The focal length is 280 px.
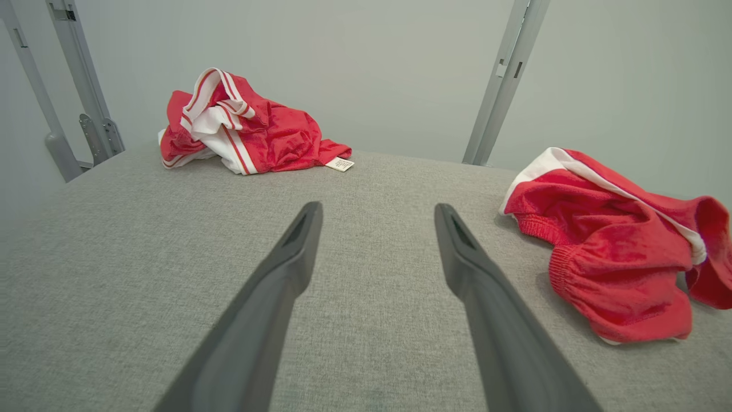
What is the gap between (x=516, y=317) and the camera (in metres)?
0.064

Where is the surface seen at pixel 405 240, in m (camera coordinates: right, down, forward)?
(0.035, 0.043, 0.267)

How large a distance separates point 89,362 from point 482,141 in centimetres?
78.4

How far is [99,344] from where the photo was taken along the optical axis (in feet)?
0.532

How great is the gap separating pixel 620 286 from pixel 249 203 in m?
0.326

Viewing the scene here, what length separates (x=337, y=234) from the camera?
263 millimetres

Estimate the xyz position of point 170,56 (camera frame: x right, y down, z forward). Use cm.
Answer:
(-47.4, -33.0, 64.4)

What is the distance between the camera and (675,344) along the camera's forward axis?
0.205 m

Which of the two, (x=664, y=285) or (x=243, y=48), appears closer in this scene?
(x=664, y=285)

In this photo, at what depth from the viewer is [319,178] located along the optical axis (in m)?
0.343

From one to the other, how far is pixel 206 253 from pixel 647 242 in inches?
13.35

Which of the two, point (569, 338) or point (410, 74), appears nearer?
point (569, 338)

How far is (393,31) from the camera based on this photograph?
23.80 inches

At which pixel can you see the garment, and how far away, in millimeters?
[617, 252], 207 millimeters

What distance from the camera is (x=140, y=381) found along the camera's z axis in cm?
15.1

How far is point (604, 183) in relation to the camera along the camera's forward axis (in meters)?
0.252

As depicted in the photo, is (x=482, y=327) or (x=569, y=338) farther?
(x=569, y=338)

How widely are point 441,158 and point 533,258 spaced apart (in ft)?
1.708
